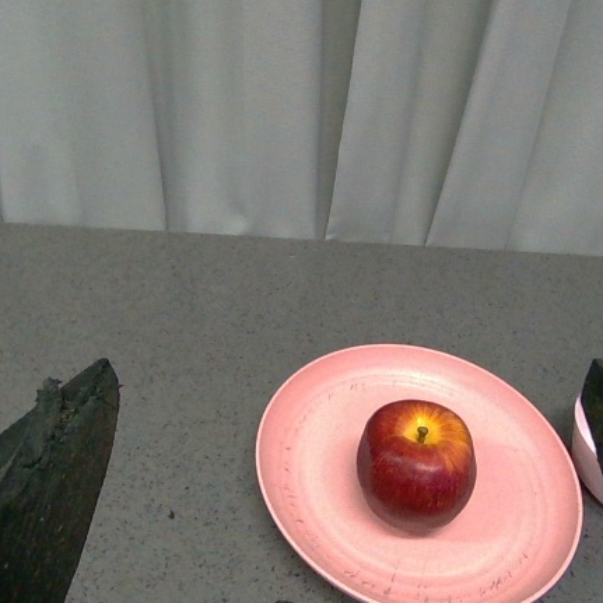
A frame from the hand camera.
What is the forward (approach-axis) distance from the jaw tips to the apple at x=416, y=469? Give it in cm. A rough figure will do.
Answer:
About 15 centimetres along the axis.
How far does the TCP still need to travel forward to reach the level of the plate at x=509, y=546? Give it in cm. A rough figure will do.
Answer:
Looks like 15 centimetres.
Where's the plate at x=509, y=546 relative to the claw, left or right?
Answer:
Going by the photo, right.
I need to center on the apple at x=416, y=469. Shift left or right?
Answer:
It's right for the apple at x=416, y=469.
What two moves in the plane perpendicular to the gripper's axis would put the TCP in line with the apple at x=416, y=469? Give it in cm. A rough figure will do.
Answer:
It's 6 centimetres to the right and 20 centimetres down in the gripper's frame.
